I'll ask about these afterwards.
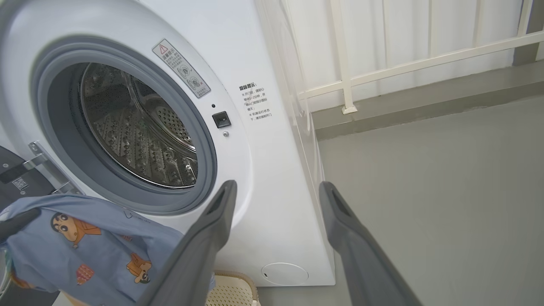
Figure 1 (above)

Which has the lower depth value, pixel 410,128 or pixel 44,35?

Pixel 44,35 is nearer.

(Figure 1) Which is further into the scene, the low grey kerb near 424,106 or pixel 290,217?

The low grey kerb near 424,106 is more distant.

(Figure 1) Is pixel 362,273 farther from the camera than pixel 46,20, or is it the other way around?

Pixel 46,20 is the farther one.

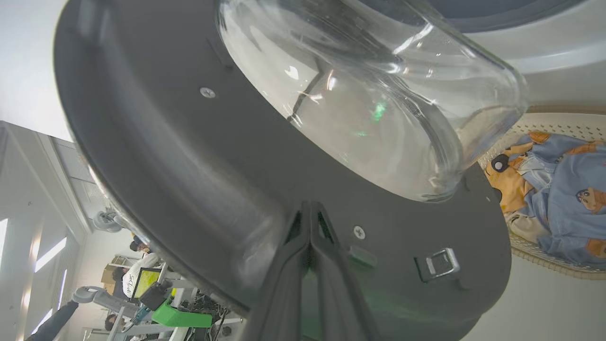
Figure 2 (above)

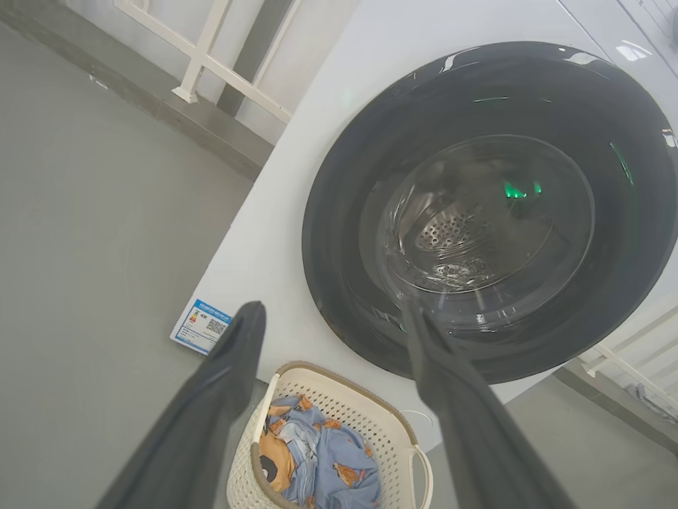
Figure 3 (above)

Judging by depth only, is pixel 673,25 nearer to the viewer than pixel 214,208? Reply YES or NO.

YES.

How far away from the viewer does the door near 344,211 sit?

The door near 344,211 sits about 43.1 cm away.

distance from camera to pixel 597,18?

Depth: 33.0 cm.

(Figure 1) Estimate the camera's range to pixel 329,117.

Looks like 109.0 cm.

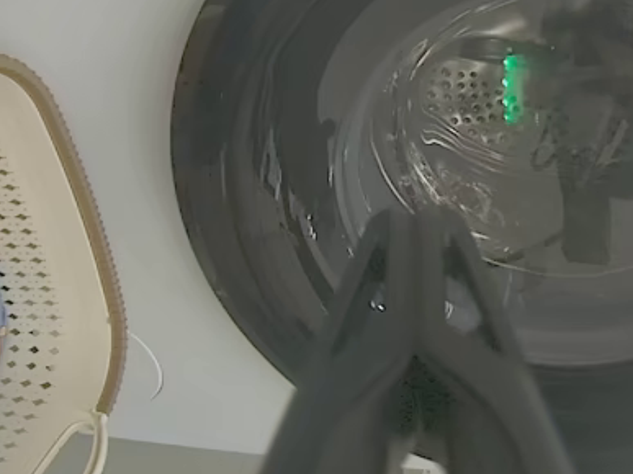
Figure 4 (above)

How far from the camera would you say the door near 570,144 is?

I'd say 51.2 cm.

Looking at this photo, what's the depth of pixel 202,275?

About 62.2 cm.

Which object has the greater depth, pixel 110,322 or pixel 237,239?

Pixel 110,322, I'd say.

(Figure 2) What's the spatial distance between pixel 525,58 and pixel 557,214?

Roughly 25.0 cm.

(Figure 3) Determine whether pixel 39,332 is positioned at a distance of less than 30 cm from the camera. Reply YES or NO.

NO.

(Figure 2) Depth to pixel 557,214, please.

Estimated at 34.8 cm.

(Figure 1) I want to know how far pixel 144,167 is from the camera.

I'd estimate 59.1 cm.

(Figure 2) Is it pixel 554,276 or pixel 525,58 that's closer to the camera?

Pretty sure it's pixel 525,58.

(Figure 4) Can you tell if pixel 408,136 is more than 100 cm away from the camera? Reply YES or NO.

NO.

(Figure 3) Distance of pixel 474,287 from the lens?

That's 55.0 cm.

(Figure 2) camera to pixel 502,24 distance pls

I'd estimate 27.7 cm.

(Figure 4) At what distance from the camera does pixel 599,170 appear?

Pixel 599,170 sits about 51.9 cm away.

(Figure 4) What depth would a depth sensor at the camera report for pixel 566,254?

That's 56.7 cm.

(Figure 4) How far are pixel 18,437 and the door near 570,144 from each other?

Somewhere around 41.4 cm.

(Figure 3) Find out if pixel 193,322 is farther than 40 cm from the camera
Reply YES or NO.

YES.

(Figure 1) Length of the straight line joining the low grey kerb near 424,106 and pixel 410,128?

Best guess: 12.3 cm.

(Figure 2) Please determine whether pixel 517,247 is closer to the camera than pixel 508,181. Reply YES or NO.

YES.

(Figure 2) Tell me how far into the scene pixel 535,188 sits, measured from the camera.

Somewhere near 39.7 cm.

